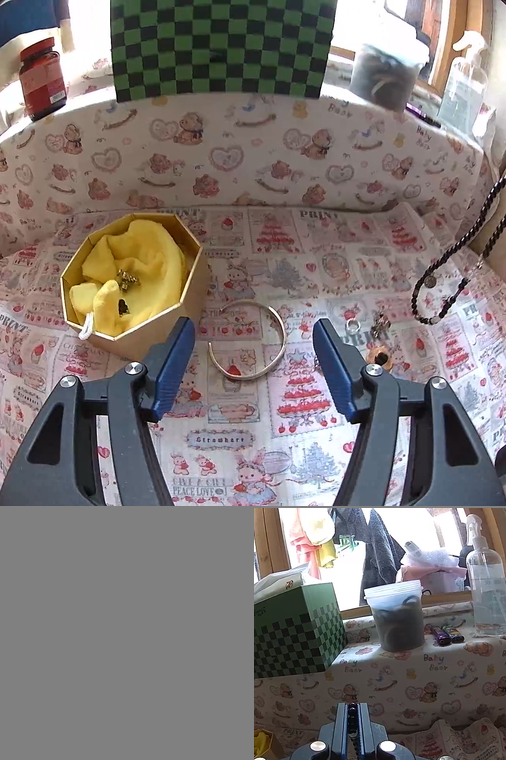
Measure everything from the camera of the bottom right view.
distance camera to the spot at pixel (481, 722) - 265 millimetres
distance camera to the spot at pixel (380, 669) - 292 millimetres
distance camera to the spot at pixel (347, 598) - 787 millimetres
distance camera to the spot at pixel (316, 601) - 281 millimetres
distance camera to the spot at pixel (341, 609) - 465 millimetres
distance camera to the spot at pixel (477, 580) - 295 millimetres
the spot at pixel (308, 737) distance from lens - 325 millimetres
